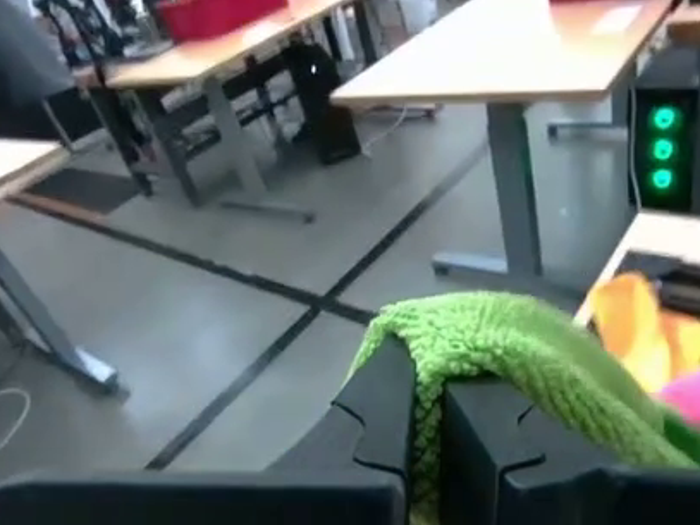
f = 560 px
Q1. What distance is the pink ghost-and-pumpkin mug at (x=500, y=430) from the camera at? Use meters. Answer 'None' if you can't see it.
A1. None

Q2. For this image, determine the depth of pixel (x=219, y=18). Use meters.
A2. 2.69

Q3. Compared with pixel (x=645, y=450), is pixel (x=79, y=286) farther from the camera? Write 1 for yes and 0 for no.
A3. 1

